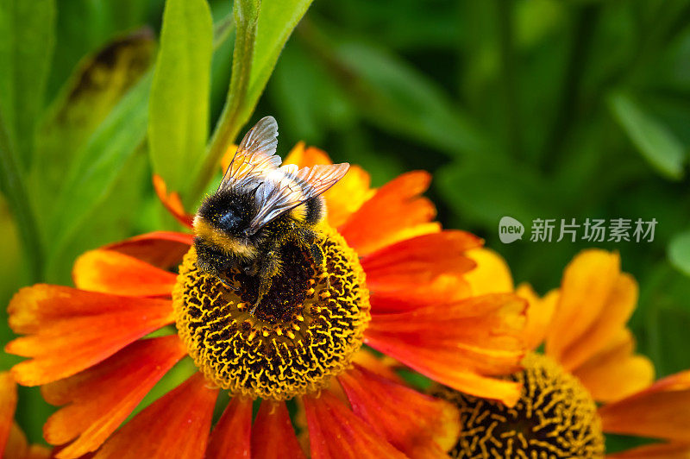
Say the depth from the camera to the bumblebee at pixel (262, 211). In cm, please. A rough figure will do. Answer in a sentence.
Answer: The bumblebee at pixel (262, 211) sits 12cm from the camera.
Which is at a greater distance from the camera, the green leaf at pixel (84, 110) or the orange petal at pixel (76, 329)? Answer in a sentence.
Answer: In this photo, of the green leaf at pixel (84, 110) and the orange petal at pixel (76, 329), the more distant one is the green leaf.
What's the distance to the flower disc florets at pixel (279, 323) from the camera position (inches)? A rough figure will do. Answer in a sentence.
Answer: The camera is separated from the flower disc florets at pixel (279, 323) by 5in.
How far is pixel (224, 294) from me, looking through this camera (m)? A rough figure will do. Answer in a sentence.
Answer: Pixel (224, 294) lies at roughly 0.13m from the camera.
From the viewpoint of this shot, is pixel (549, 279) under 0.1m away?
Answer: No
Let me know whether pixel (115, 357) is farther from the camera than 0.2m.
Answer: No
